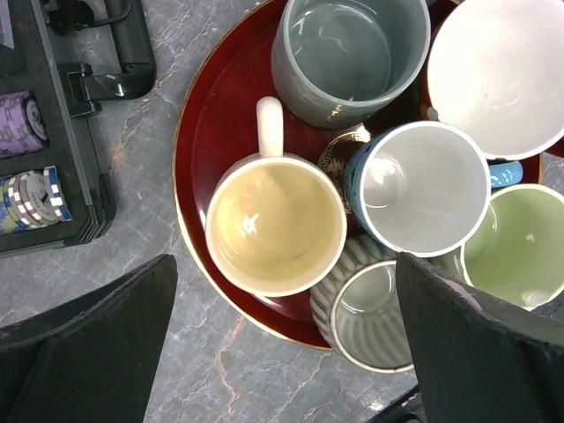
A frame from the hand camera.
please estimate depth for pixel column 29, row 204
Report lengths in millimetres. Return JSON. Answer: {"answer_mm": 254}
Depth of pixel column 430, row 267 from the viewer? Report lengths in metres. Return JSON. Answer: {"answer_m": 0.120}
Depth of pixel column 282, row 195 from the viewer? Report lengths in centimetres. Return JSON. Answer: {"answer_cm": 31.7}
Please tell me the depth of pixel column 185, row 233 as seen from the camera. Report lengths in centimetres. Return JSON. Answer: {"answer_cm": 30.1}
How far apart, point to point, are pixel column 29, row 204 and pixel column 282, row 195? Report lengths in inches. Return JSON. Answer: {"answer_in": 7.1}
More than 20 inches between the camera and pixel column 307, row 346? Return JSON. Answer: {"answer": false}
